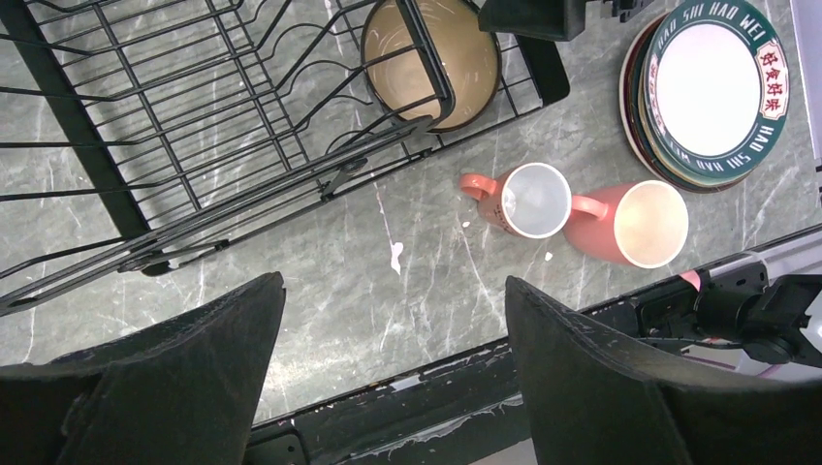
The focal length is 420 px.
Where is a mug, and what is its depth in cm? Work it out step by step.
Location: (526, 199)
Edge pixels: (527, 164), (540, 238)
Apparent size = √((540 − 527)² + (238 − 164)²) = 75 px
True size ≈ 6.7 cm
Depth = focal length × true size / apparent size = 420 × 6.7 / 75 = 37.5 cm
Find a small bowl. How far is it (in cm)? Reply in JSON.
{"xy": [466, 46], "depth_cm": 35.5}
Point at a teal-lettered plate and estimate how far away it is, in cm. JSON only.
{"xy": [714, 67], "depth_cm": 47.4}
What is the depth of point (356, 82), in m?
0.42
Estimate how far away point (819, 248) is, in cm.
57.4
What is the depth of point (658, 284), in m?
0.52
